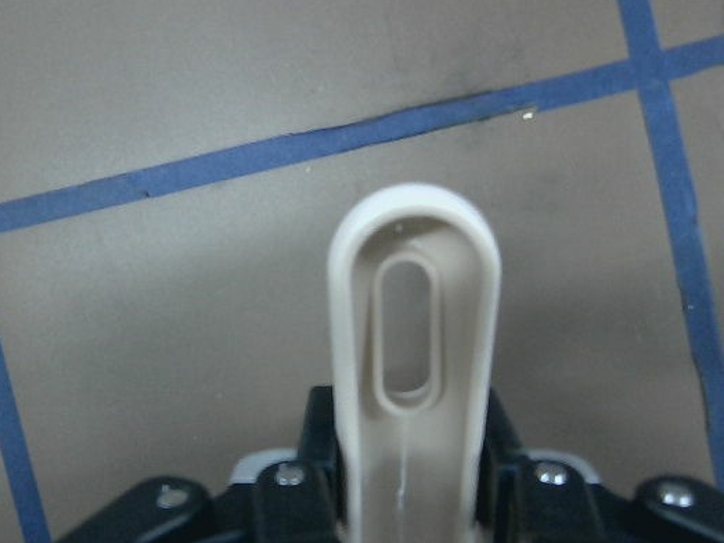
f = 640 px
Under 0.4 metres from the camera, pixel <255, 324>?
Yes
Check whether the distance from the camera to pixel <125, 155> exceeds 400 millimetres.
No
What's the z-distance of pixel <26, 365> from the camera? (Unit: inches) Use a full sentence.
Seen from the camera, pixel <26, 365> lies at a depth of 8.5 inches.
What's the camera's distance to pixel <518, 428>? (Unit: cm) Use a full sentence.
From where the picture was taken, pixel <518, 428> is about 20.7 centimetres away.
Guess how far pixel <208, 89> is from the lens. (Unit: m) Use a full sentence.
From where the picture was taken, pixel <208, 89> is about 0.211 metres away.
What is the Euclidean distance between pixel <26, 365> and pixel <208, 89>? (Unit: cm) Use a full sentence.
distance from pixel <26, 365> to pixel <208, 89> is roughly 11.1 centimetres
